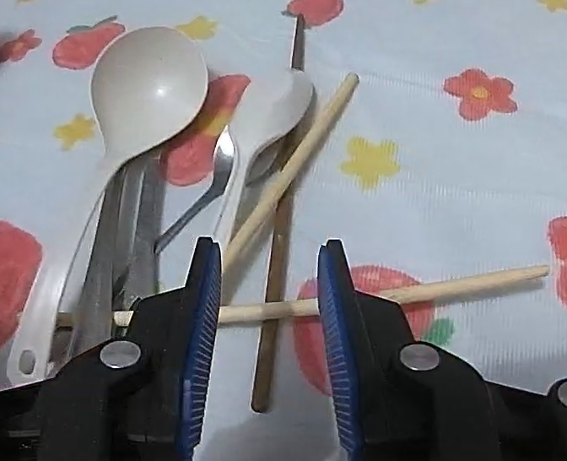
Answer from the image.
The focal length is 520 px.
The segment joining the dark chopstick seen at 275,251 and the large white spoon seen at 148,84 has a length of 101 mm.
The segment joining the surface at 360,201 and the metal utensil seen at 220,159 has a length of 60 mm.
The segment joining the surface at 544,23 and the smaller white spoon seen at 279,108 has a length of 161 mm.
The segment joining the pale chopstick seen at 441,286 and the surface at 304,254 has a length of 51 mm.
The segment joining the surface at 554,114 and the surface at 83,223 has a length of 213 mm.
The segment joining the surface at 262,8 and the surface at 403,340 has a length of 247 mm.
